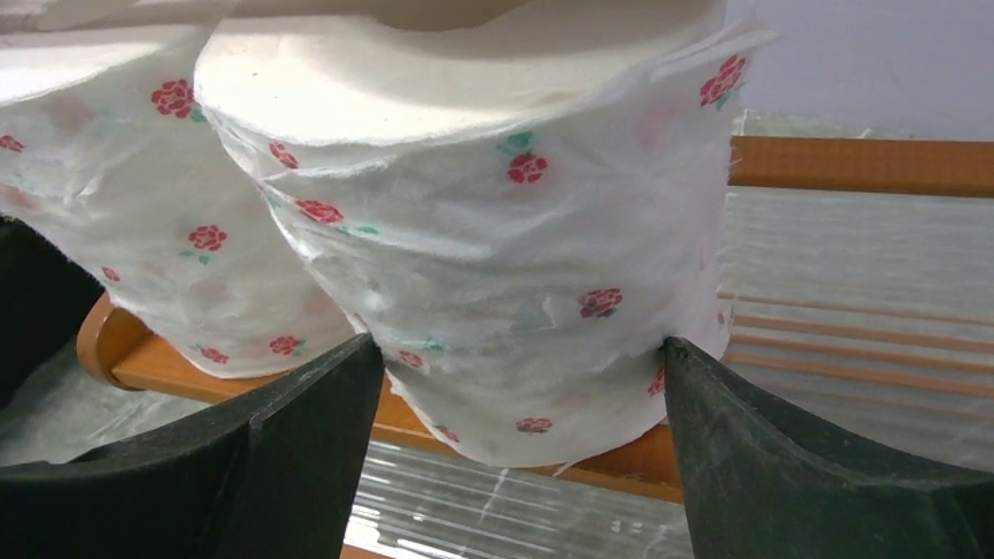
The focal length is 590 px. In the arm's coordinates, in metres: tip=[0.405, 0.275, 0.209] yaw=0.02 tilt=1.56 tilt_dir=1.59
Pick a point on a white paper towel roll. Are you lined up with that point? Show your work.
White paper towel roll: at (93, 158)
Spot straight below the gripper: (520, 349)
Gap right in the picture ≈ -0.088 m
Gap up in the picture ≈ 0.027 m
Picture right, in the arm's axes = (cos(yaw), sin(yaw)) = (cos(0.02), sin(0.02)) = (1.000, 0.020)
Picture up, in the arm's axes = (-sin(yaw), cos(yaw)) = (-0.020, 1.000)
Move = gap right × picture right + gap up × picture up = -0.088 × (1.000, 0.020) + 0.027 × (-0.020, 1.000) = (-0.089, 0.025) m
Goal = tip + move = (0.405, 0.275) + (-0.089, 0.025) = (0.316, 0.300) m
Length of the move = √((-0.089)² + 0.025²) = 0.092 m
Lined up (within 0.02 m)? 0.092 ≥ 0.02, so no
